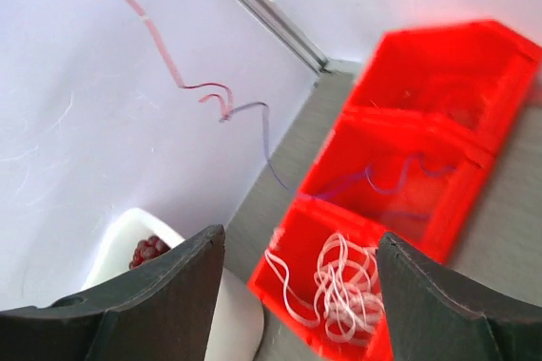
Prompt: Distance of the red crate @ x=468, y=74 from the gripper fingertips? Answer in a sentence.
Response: The separation between the fingertips and the red crate @ x=468, y=74 measures 38.7 centimetres.

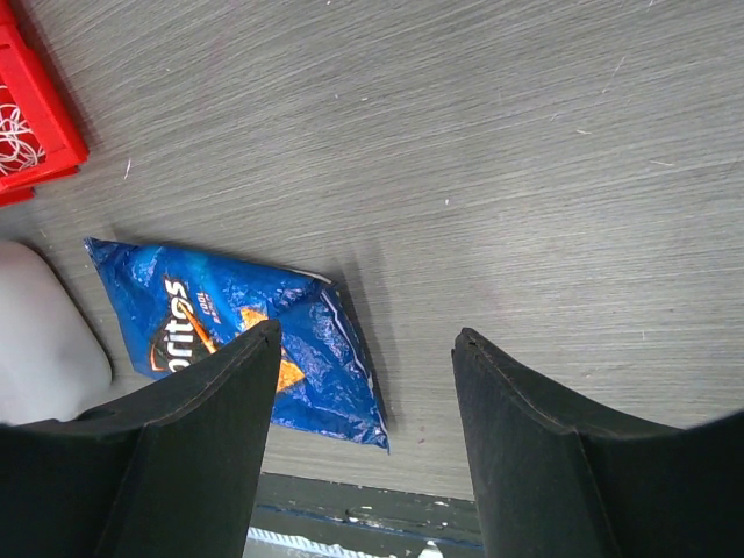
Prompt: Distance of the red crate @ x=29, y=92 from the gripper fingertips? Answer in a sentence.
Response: The separation between the fingertips and the red crate @ x=29, y=92 measures 41.6 centimetres.

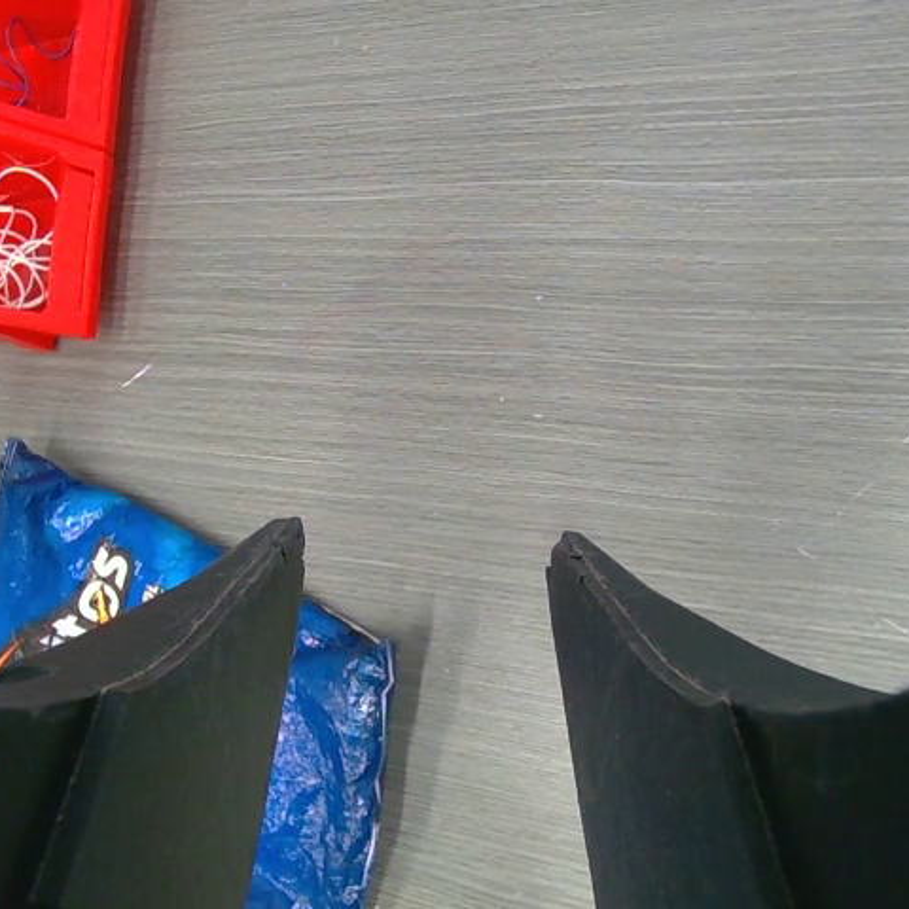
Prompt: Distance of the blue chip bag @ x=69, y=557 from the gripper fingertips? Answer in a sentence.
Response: The separation between the fingertips and the blue chip bag @ x=69, y=557 measures 35.5 centimetres.

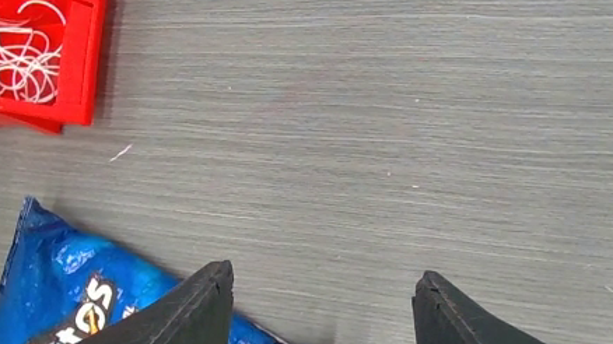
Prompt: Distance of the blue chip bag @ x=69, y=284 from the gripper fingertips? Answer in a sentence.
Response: The separation between the fingertips and the blue chip bag @ x=69, y=284 measures 35.4 centimetres.

